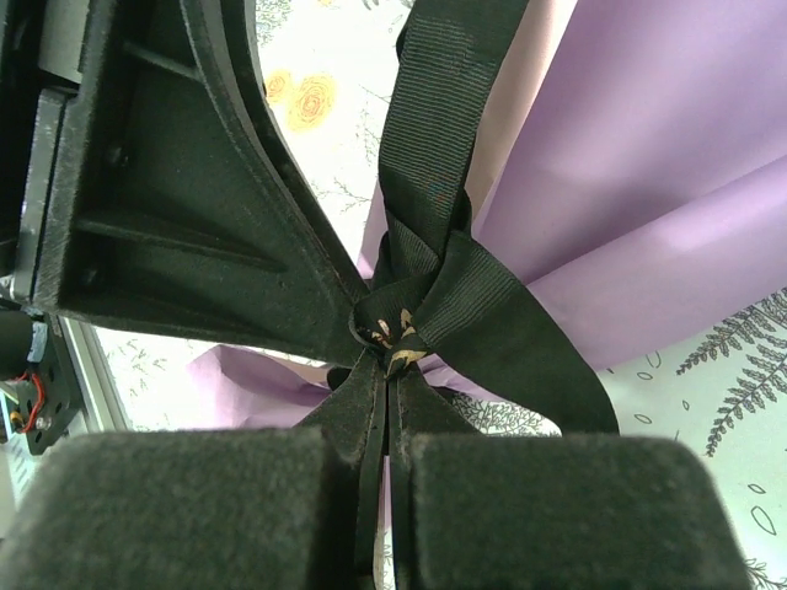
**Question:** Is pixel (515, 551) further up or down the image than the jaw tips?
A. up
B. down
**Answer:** B

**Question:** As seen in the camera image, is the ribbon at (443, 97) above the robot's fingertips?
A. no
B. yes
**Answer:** B

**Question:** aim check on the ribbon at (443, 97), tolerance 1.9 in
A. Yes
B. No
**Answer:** B

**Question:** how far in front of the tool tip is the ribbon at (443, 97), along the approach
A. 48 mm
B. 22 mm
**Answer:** B

